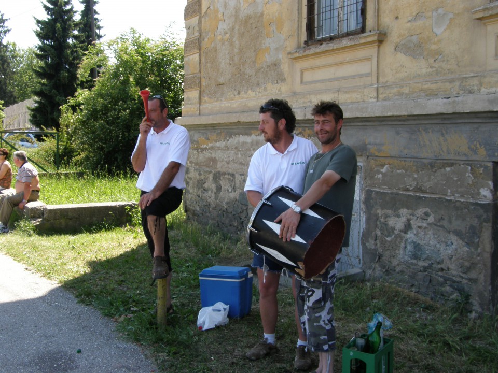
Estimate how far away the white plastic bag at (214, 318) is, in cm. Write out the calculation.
Edge pixels: (197, 320), (228, 311)
Actual size: about 27.3 cm
Apparent size = sqrt((228 - 197)^2 + (320 - 311)^2) = 32 px
Focal length: about 500 px
Depth = focal length * actual size / apparent size = 500 * 27.3 / 32 = 426.6 cm
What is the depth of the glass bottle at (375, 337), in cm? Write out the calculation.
Edge pixels: (377, 322), (376, 352)
Actual size: about 17.5 cm
Apparent size = sqrt((377 - 376)^2 + (352 - 322)^2) = 30 px
Depth = focal length * actual size / apparent size = 500 * 17.5 / 30 = 291.7 cm
